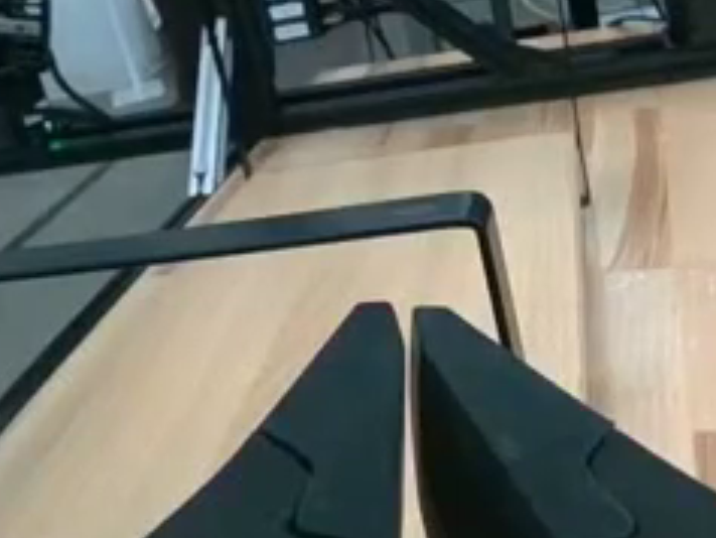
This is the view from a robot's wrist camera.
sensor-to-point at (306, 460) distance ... 7 cm
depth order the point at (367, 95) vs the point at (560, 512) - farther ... The point at (367, 95)
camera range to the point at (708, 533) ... 6 cm
